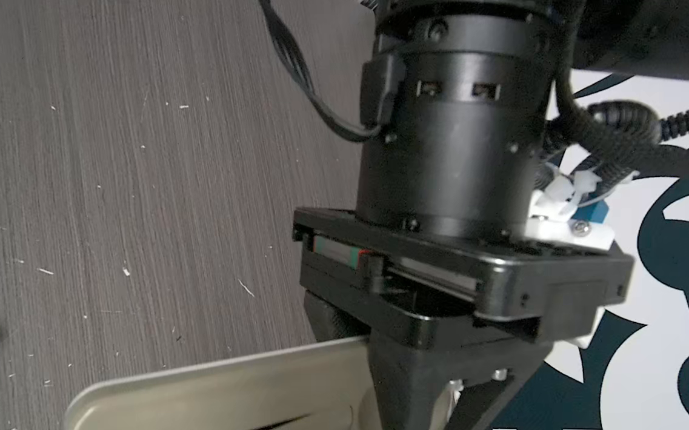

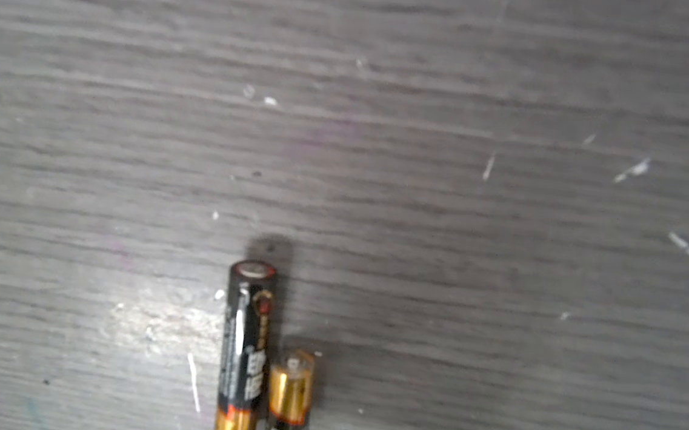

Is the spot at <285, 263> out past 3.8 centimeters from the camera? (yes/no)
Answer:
Yes.
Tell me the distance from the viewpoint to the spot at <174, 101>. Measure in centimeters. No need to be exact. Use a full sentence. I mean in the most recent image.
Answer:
Relative to the camera, the spot at <174, 101> sits at a depth of 8 centimeters.
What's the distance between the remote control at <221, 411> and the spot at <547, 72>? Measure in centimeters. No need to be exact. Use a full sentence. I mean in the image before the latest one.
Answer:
Measured point to point, the remote control at <221, 411> and the spot at <547, 72> are 13 centimeters apart.
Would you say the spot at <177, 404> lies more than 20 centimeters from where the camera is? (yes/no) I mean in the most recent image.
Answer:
No.
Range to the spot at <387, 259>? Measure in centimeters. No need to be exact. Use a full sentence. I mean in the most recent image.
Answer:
The spot at <387, 259> has a depth from the camera of 9 centimeters.
